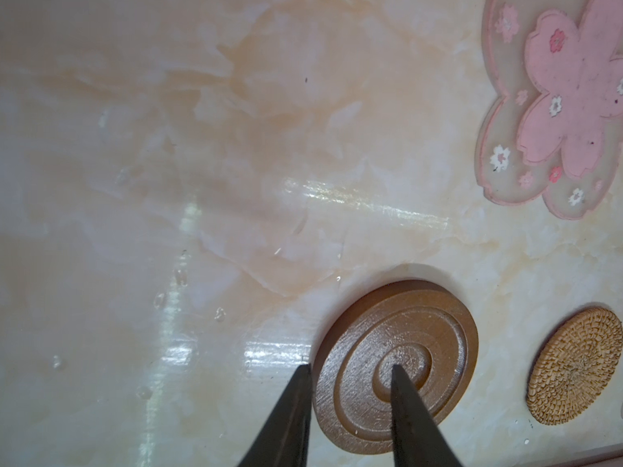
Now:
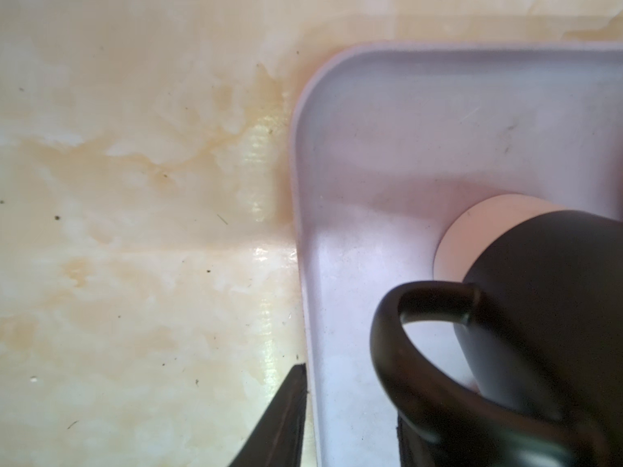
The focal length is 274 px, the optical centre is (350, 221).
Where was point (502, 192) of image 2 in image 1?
out of view
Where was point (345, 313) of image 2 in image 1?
out of view
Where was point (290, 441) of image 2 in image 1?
on the gripper
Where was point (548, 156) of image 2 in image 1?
out of view
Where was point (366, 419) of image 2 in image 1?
out of view
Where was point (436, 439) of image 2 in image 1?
on the gripper
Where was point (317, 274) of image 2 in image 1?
out of view
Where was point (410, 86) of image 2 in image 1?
out of view
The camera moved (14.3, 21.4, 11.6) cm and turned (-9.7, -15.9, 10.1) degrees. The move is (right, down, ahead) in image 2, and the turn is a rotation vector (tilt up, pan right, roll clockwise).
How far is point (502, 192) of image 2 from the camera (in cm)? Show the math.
Same point in image 1: out of view, so can't triangulate
Estimated depth ≈ 13.1 cm
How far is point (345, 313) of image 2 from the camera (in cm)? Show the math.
Same point in image 1: out of view, so can't triangulate
Estimated depth ≈ 14.6 cm
